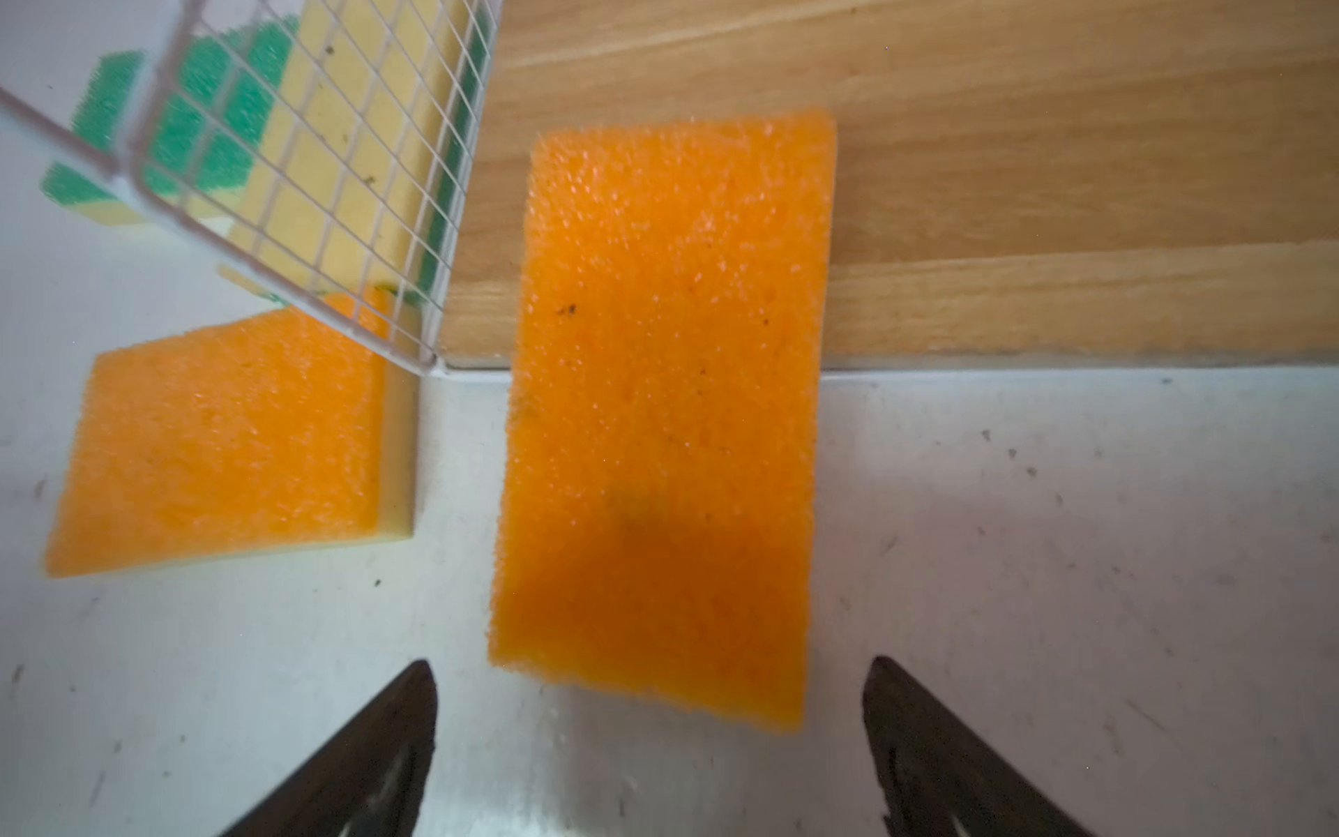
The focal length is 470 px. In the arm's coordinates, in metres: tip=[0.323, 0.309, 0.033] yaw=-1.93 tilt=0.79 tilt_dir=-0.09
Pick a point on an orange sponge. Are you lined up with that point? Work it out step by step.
Orange sponge: pixel (663, 405)
Where the gripper would land if lowered vertically: (637, 683)
Error right in the picture ≈ 0.008 m
Error up in the picture ≈ 0.052 m
Picture right, in the arm's axes = (cos(yaw), sin(yaw)) = (cos(-1.93), sin(-1.93)) = (-0.352, -0.936)
Picture up, in the arm's axes = (-sin(yaw), cos(yaw)) = (0.936, -0.352)
Move = error right × picture right + error up × picture up = 0.008 × (-0.352, -0.936) + 0.052 × (0.936, -0.352) = (0.046, -0.026) m
Target = tip + move = (0.323, 0.309) + (0.046, -0.026) = (0.369, 0.283) m
Distance to move = √(0.046² + (-0.026)²) = 0.053 m
Lined up (within 0.02 m)? 0.053 ≥ 0.02, so no
